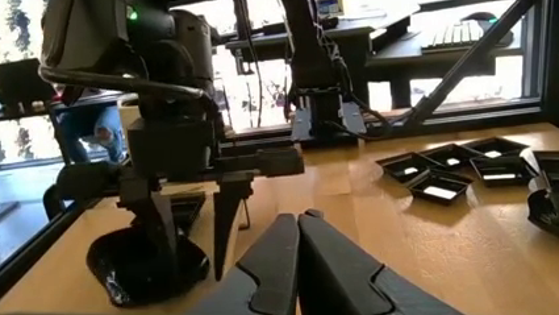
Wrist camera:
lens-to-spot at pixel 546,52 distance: 682 millimeters
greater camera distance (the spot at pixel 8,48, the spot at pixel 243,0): the spot at pixel 8,48
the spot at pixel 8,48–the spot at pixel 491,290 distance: 3866 millimeters
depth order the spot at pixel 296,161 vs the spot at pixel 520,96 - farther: the spot at pixel 520,96
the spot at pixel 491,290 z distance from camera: 362 millimeters
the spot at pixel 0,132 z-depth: 3374 millimeters
